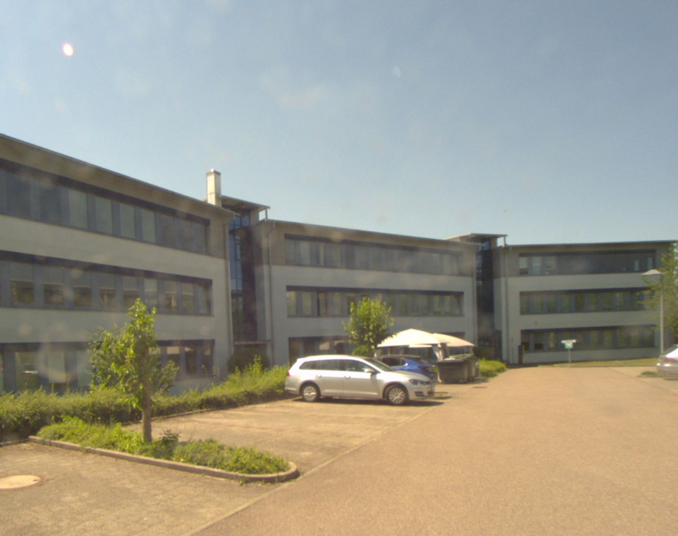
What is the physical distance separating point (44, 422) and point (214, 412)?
5.02m

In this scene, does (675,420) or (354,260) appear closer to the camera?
(675,420)

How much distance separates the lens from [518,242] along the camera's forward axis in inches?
1691

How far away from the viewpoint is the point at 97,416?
27.5 feet

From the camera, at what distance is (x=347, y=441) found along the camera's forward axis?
840 cm

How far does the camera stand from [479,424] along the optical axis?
1009cm

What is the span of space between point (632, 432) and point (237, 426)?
7531 mm

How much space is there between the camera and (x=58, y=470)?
5646 millimetres

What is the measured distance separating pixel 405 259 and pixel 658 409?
2485cm

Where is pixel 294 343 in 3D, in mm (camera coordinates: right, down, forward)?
(-3151, 5166, 31510)

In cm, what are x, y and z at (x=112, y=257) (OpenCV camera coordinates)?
(-956, -61, 1833)

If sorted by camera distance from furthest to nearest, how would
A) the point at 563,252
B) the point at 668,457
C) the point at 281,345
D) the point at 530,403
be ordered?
the point at 563,252 > the point at 281,345 > the point at 530,403 > the point at 668,457

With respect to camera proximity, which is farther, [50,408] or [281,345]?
[281,345]

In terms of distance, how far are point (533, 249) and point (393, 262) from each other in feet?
48.1

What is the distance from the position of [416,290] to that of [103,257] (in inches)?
961

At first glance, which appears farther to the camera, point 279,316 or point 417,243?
point 417,243

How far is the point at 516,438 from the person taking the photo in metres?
8.57

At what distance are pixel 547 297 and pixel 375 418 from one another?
36.8m

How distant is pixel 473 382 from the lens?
2176cm

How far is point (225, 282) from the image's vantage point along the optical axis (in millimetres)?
25156

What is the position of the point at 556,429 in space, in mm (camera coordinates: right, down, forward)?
(4075, 3166, 9563)

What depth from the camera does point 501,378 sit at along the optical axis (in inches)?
915

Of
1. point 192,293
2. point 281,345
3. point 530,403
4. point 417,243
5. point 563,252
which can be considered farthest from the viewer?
point 563,252
